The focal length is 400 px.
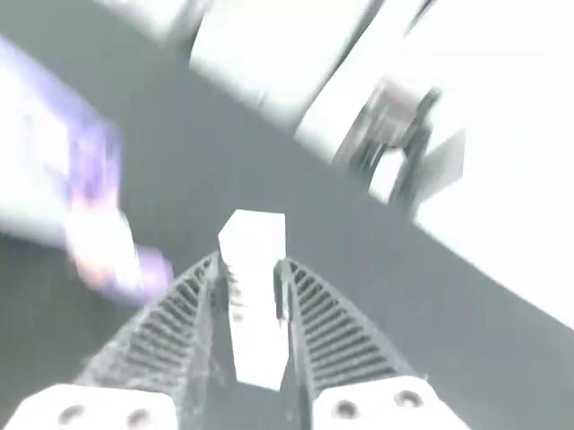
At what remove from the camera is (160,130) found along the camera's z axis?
0.387 m

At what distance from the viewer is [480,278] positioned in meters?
0.476

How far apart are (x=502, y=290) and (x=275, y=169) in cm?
30.5

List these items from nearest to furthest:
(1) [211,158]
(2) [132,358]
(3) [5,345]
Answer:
(2) [132,358] < (3) [5,345] < (1) [211,158]

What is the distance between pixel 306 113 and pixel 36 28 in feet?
1.073

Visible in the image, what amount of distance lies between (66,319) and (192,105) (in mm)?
237

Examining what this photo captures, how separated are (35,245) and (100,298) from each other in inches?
2.41

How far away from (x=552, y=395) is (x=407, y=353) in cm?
18.7

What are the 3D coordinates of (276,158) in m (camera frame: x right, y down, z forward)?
(-0.020, -0.062, 0.433)

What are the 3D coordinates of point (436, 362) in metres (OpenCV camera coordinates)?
(0.136, 0.142, 0.392)

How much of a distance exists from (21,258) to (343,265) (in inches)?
10.54

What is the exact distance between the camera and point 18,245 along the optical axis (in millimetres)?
289

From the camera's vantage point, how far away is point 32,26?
379 mm

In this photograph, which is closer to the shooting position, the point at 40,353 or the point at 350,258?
the point at 40,353

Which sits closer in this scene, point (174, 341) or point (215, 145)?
point (174, 341)

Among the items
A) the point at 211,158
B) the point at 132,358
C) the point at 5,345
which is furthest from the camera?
the point at 211,158

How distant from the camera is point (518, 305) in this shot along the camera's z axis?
1.576 ft

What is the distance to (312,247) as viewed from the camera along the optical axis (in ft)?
1.301

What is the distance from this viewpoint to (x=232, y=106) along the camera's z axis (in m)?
0.442

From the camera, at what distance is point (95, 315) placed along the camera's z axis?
0.289m

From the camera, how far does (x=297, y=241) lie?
392 millimetres

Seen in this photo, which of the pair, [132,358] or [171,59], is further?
[171,59]

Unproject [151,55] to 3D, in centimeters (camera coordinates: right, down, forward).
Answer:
(-15.2, -16.9, 42.7)
